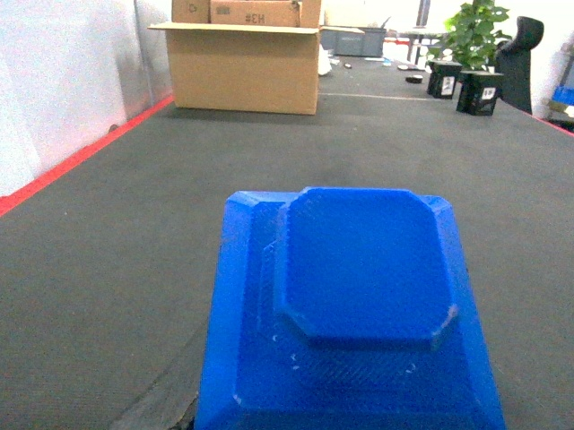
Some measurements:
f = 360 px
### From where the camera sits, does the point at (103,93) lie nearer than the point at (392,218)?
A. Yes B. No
B

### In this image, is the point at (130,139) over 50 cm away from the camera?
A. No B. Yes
B

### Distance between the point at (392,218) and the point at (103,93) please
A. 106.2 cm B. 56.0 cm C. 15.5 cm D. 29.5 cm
A

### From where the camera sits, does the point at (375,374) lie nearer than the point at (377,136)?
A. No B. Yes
B

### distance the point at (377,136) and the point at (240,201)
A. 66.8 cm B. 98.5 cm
B

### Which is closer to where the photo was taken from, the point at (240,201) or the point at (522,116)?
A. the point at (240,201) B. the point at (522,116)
A

